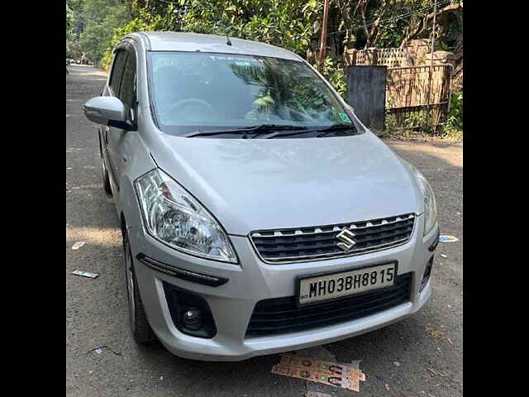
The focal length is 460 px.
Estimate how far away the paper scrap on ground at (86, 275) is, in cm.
338.1
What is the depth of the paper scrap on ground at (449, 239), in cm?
425.0
